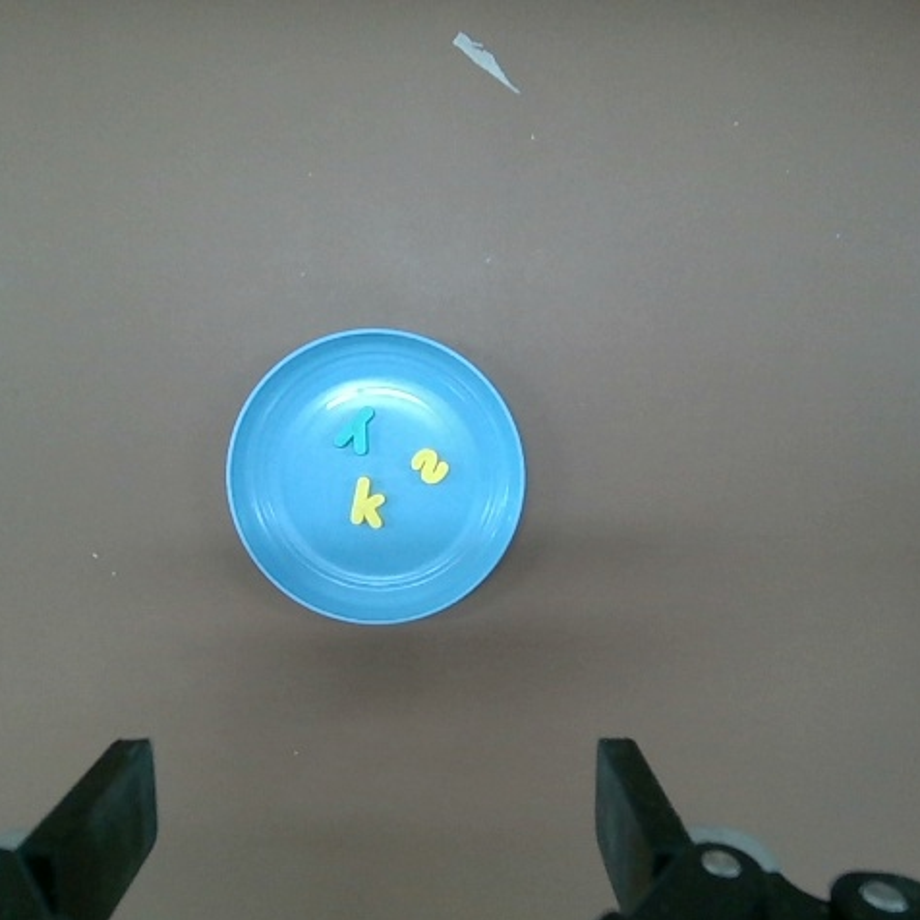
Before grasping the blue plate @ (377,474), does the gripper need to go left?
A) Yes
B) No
A)
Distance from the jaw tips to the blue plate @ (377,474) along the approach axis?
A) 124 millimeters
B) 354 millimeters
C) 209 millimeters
B)
